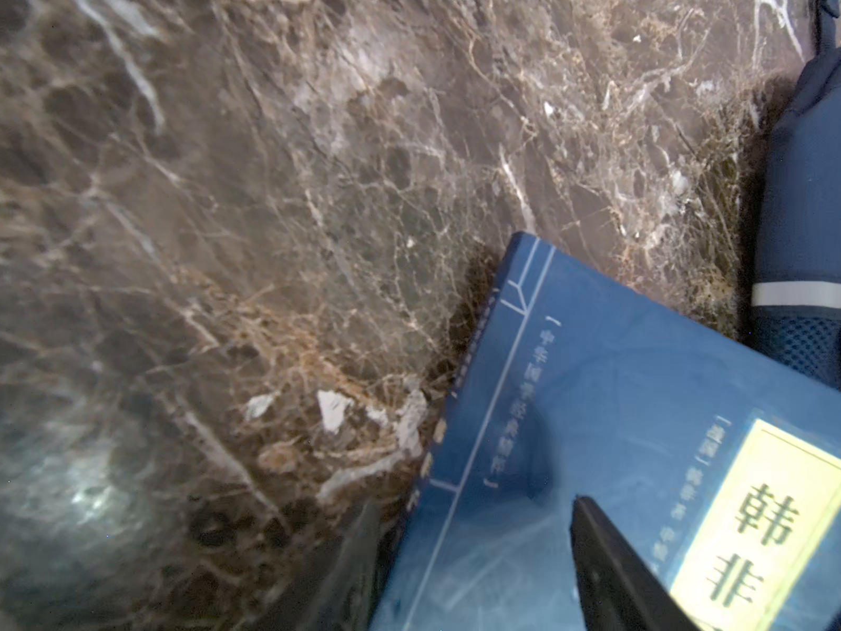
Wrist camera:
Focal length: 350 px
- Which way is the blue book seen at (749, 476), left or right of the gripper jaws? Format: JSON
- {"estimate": "right"}
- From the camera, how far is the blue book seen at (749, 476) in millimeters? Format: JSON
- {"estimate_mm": 109}
